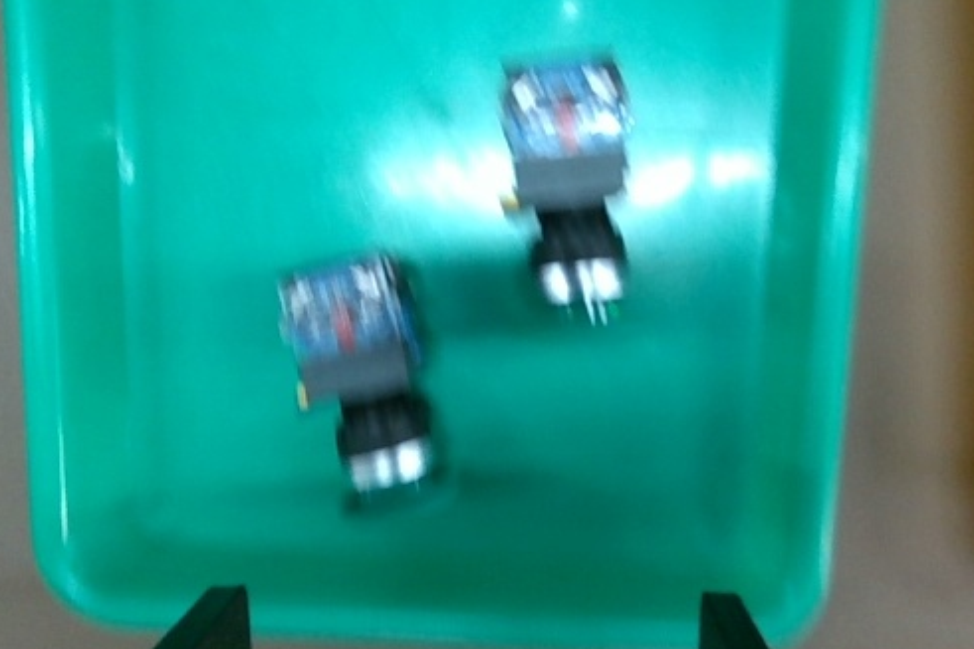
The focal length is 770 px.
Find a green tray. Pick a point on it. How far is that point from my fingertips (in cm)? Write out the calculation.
Where the fingertips would meet: pixel (482, 612), depth ≈ 16.4 cm
Green tray: pixel (260, 42), depth ≈ 24.4 cm
Ahead = object depth − fingertip depth = 24.4 − 16.4 = 8.0 cm
Right of the fingertips ≈ -7.6 cm
Down from the fingertips ≈ -15.3 cm
Distance = √(ahead² + right² + down²) = √(8.0² + (-7.6)² + (-15.3)²) = 18.9 cm
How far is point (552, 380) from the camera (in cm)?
25.7
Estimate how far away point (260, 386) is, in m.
0.26
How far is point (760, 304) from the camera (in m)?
0.25
